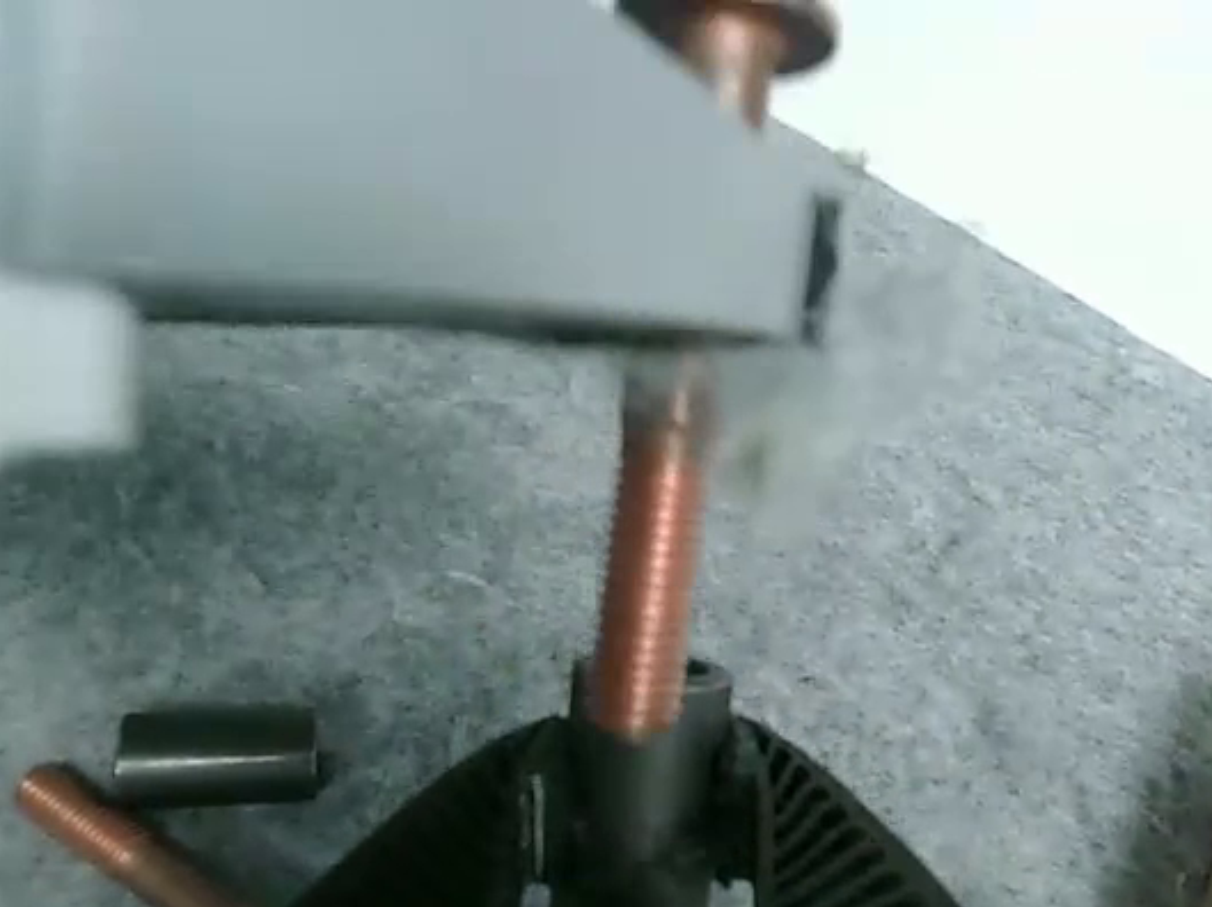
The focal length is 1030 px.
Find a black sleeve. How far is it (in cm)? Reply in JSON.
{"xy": [628, 880], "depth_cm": 11.5}
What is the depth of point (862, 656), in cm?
26.7
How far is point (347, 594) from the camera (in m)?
0.236
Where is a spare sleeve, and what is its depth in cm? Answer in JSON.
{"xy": [218, 752], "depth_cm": 18.9}
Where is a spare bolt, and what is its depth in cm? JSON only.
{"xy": [131, 860], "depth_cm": 17.9}
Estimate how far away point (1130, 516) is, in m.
0.342
